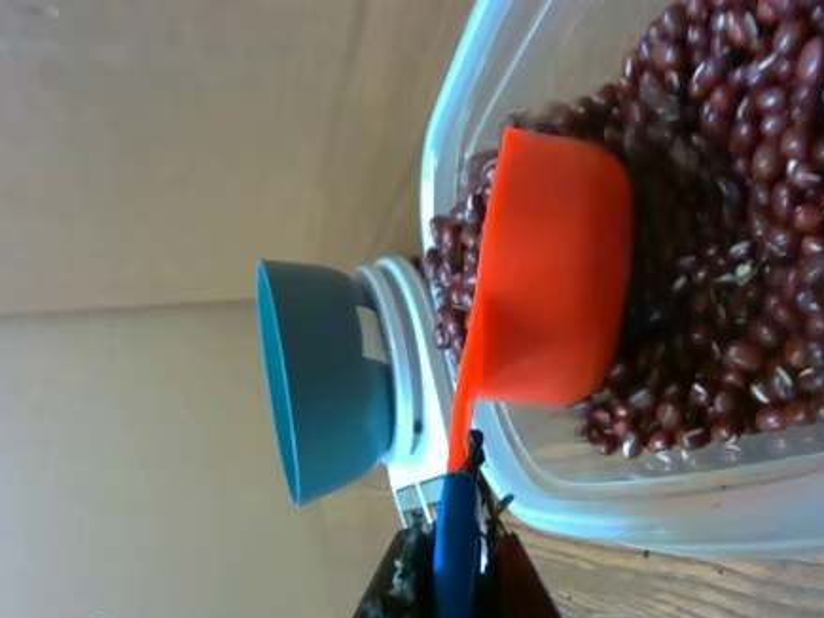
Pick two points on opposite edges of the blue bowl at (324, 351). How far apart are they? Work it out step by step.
Real size ≈ 13.9 cm
Edge pixels: (312, 266), (344, 486)
Size in pixels = √((344 - 312)² + (486 - 266)²) = 222 px
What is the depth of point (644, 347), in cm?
14.6
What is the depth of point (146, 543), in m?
1.07
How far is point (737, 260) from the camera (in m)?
0.13
